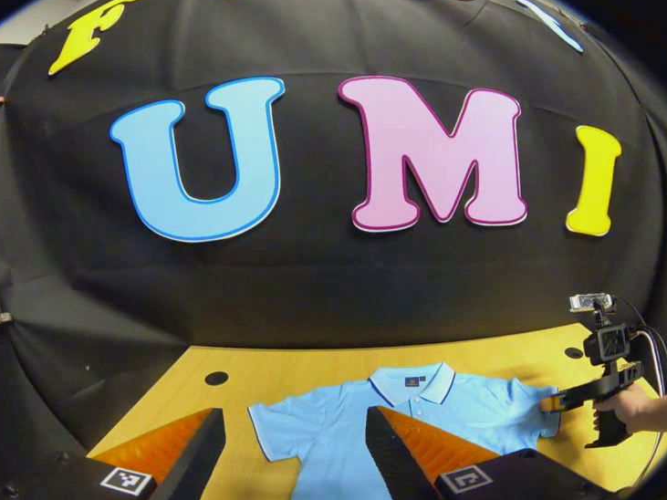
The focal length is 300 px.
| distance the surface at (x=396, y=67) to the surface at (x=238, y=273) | 52 centimetres |
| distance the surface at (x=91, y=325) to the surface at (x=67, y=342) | 9 centimetres |
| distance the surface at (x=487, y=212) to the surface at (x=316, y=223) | 31 centimetres |
